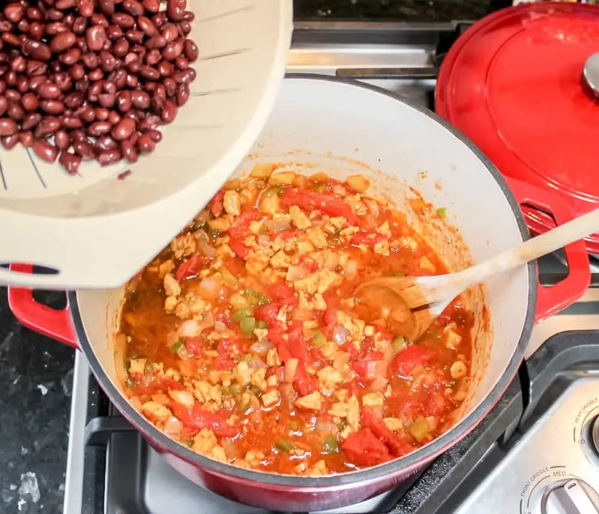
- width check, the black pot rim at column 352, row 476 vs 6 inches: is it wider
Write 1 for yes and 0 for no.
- 1
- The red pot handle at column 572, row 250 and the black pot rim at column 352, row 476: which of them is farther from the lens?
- The red pot handle
